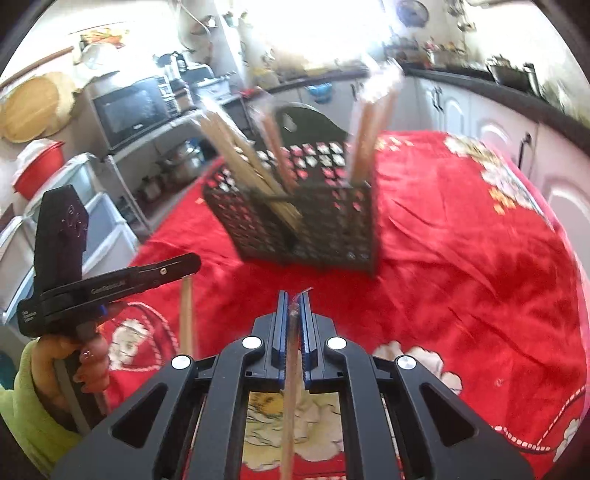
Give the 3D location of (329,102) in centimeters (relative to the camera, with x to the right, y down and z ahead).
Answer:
(25.1, -96.3, 133.2)

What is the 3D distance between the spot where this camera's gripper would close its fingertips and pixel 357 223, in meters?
0.097

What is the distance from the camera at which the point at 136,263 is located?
1.207ft

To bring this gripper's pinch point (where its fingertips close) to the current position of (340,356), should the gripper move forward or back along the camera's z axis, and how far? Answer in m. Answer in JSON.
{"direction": "back", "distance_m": 0.060}

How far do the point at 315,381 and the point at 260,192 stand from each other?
18.1cm

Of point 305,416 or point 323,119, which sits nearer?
point 305,416

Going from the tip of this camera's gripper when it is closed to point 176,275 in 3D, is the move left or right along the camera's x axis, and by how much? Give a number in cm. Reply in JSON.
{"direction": "left", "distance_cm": 10.3}

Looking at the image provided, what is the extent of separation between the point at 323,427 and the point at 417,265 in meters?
0.171

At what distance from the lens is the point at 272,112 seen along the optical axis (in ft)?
0.367

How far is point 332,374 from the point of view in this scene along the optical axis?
0.210 ft

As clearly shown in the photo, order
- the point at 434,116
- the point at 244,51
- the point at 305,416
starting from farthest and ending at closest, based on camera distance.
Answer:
the point at 244,51 → the point at 434,116 → the point at 305,416

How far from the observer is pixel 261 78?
5.351ft

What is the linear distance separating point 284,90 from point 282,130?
4.855 feet

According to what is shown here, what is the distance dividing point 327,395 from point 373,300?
0.319 feet

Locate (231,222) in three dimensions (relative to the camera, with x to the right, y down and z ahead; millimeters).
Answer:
(-72, -24, 254)

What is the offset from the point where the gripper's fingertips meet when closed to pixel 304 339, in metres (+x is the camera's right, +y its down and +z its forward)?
(0.003, 0.000, -0.049)

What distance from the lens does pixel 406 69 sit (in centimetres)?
101.9

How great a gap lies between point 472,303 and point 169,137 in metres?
1.704

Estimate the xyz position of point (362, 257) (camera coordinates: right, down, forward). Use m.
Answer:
(0.069, 0.014, 0.218)

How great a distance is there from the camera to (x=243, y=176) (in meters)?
0.211

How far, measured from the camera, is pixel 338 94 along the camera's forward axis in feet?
4.176

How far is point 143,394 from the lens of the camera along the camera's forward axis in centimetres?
4.4

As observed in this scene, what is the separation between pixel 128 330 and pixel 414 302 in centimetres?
36.0

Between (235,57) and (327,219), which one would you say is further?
(235,57)

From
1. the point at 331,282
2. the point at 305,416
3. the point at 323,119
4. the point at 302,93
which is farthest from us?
the point at 302,93

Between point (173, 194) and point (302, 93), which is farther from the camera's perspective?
point (302, 93)

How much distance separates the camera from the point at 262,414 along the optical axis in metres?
0.145
